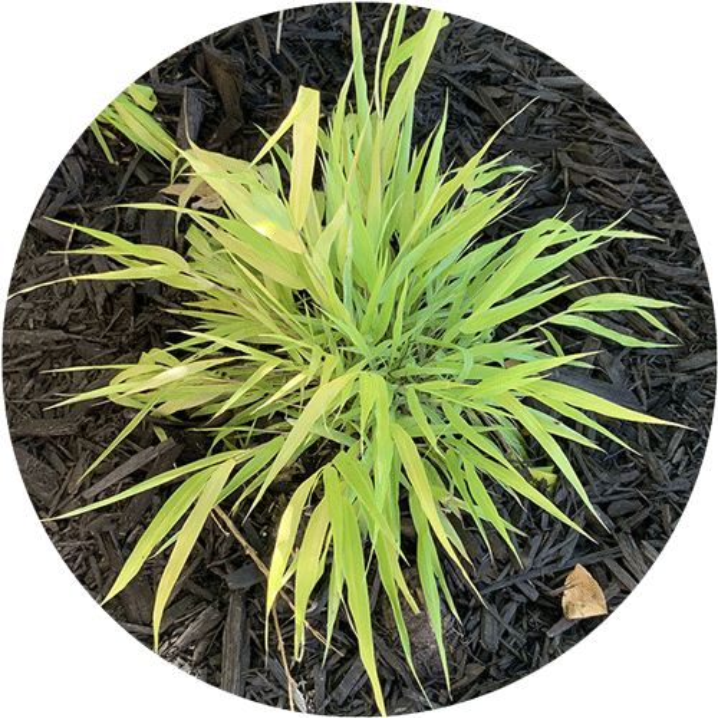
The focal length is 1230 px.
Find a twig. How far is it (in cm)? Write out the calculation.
Location: (266, 570)
Edge pixels: (214, 507), (341, 655)
Size in the image = √((341 - 214)² + (655 - 507)²) = 195 px
Actual size ≈ 14.7 cm
Depth = focal length × actual size / size in the image = 1230 × 14.7 / 195 = 92.7 cm
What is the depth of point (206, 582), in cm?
94.8
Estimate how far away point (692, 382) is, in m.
1.00
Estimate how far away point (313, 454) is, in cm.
96.3
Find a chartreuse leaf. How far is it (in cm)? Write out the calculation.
Location: (188, 540)
Edge pixels: (155, 649), (224, 461)
Size in the image = √((224 - 155)² + (649 - 461)²) = 200 px
Actual size ≈ 13.9 cm
Depth = focal length × actual size / size in the image = 1230 × 13.9 / 200 = 85.5 cm
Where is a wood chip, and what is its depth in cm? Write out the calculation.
Location: (582, 595)
Edge pixels: (576, 565), (588, 616)
Size in the image = √((588 - 576)² + (616 - 565)²) = 52 px
Actual size ≈ 4.1 cm
Depth = focal length × actual size / size in the image = 1230 × 4.1 / 52 = 97.0 cm
